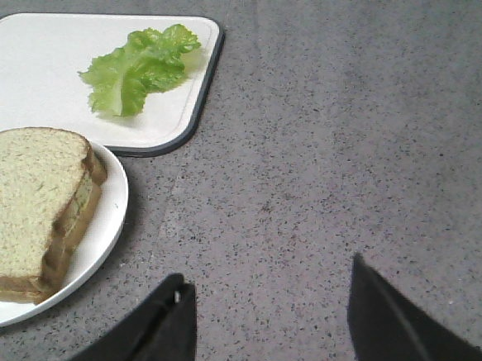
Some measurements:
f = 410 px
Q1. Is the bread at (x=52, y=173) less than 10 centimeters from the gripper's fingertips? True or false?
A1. false

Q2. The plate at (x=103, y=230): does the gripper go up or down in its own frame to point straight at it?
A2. down

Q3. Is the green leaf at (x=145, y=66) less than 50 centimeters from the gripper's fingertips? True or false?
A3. true

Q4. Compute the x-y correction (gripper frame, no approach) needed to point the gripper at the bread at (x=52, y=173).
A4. 16.7 centimeters left; 3.0 centimeters down

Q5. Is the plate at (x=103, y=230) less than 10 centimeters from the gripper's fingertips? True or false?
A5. false

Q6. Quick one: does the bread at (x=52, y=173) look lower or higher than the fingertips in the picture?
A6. higher

